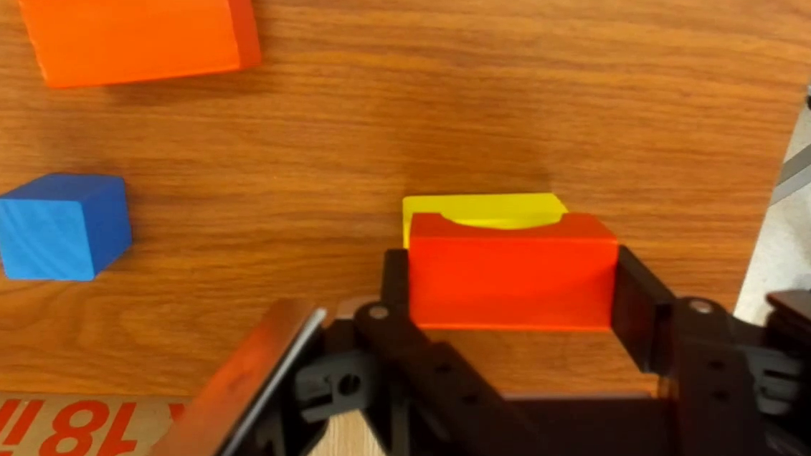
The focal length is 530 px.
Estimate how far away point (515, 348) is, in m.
0.241
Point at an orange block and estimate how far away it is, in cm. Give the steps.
Pixel: (496, 278)
Edge pixels: (513, 229), (513, 328)
Apparent span = 328 − 229 = 99 px
Actual span ≈ 3.0 cm
Depth = focal length × actual span / apparent span = 530 × 3.0 / 99 = 16.1 cm
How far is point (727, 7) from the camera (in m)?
0.189
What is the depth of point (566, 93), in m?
0.198
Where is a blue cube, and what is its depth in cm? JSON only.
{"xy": [63, 230], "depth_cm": 17.6}
